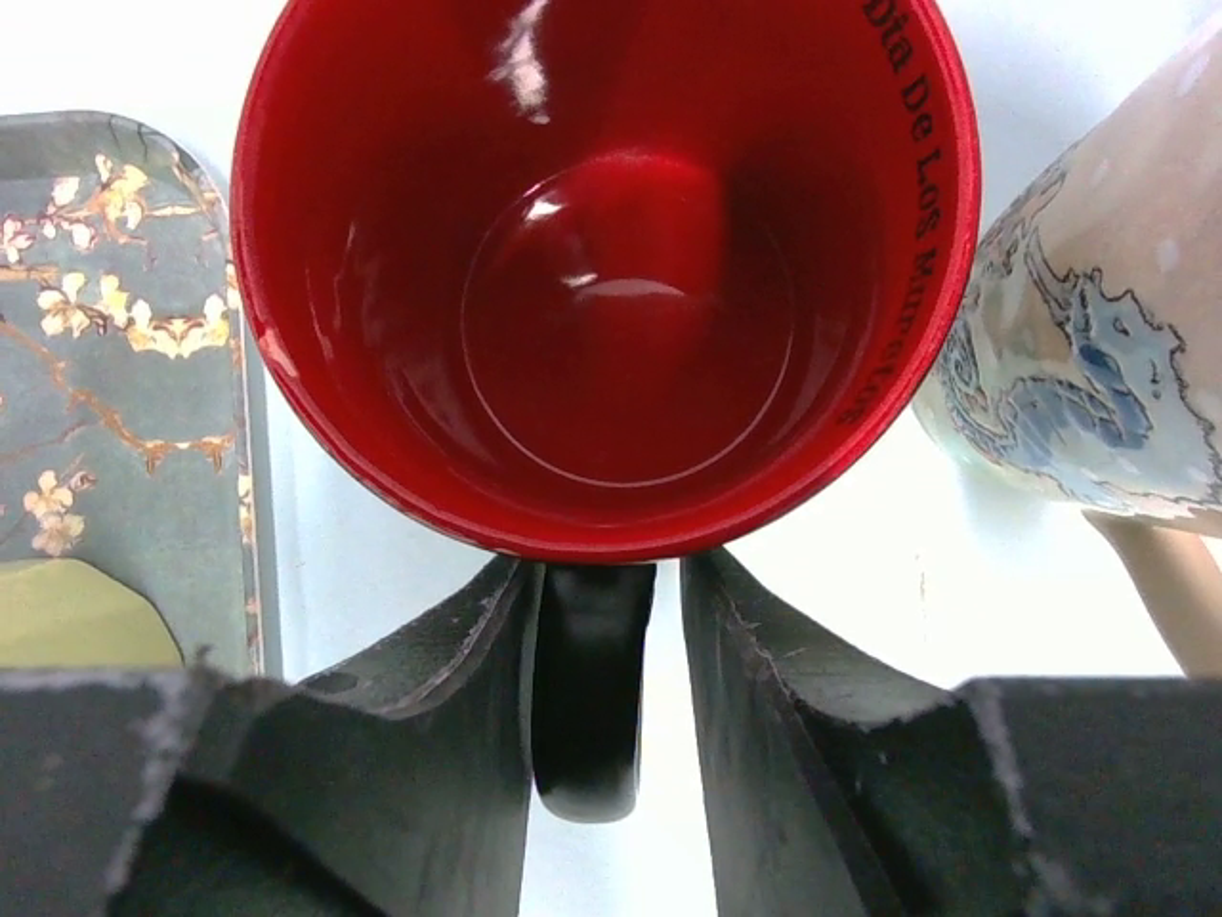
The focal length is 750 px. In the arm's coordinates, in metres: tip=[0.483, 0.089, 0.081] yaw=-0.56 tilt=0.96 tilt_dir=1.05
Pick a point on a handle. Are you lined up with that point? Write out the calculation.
Handle: pixel (1173, 568)
Where the gripper would land if lowered vertically: (613, 547)
Offset right in the picture ≈ 0.116 m
Offset up in the picture ≈ -0.005 m
Picture right, in the arm's axes = (cos(yaw), sin(yaw)) = (cos(-0.56), sin(-0.56)) = (0.847, -0.531)
Picture up, in the arm's axes = (-sin(yaw), cos(yaw)) = (0.531, 0.847)
Move = offset right × picture right + offset up × picture up = 0.116 × (0.847, -0.531) + (-0.005) × (0.531, 0.847) = (0.096, -0.066) m
New position = tip + move = (0.483, 0.089) + (0.096, -0.066) = (0.579, 0.023) m
Distance to move = √(0.096² + (-0.066)²) = 0.116 m
Lined up (within 0.02 m)? 0.116 ≥ 0.02, so no
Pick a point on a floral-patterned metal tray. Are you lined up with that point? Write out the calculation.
Floral-patterned metal tray: pixel (125, 453)
Where the gripper would land if lowered vertically: (613, 547)
Offset right in the picture ≈ -0.145 m
Offset up in the picture ≈ 0.026 m
Picture right, in the arm's axes = (cos(yaw), sin(yaw)) = (cos(-0.56), sin(-0.56)) = (0.847, -0.531)
Picture up, in the arm's axes = (-sin(yaw), cos(yaw)) = (0.531, 0.847)
Move = offset right × picture right + offset up × picture up = -0.145 × (0.847, -0.531) + 0.026 × (0.531, 0.847) = (-0.109, 0.099) m
New position = tip + move = (0.483, 0.089) + (-0.109, 0.099) = (0.374, 0.188) m
Distance to move = √((-0.109)² + 0.099²) = 0.147 m
Lined up (within 0.02 m)? 0.147 ≥ 0.02, so no
